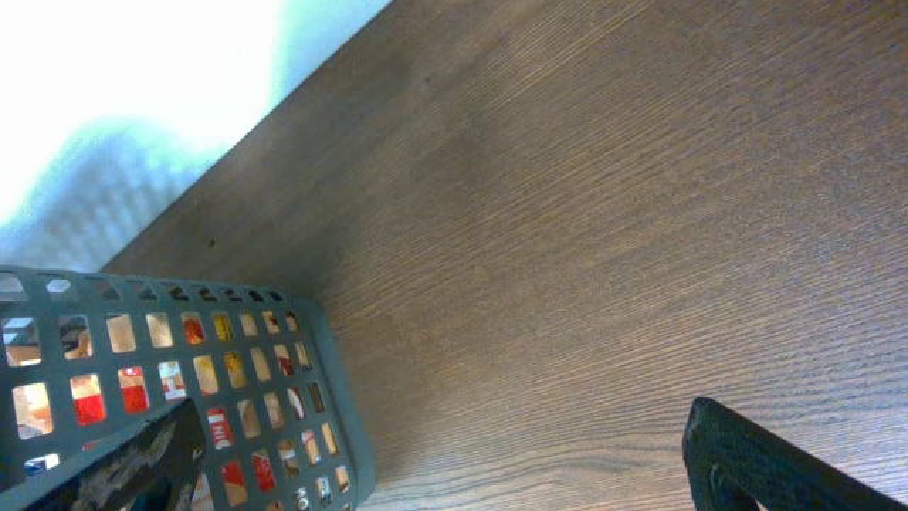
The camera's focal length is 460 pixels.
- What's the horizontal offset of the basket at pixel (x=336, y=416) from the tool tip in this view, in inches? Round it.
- Estimate: 4 in to the left.
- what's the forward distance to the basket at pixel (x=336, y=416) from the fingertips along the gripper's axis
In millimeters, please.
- About 234 mm along the axis.
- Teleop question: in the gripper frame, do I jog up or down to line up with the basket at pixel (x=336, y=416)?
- Shift down.
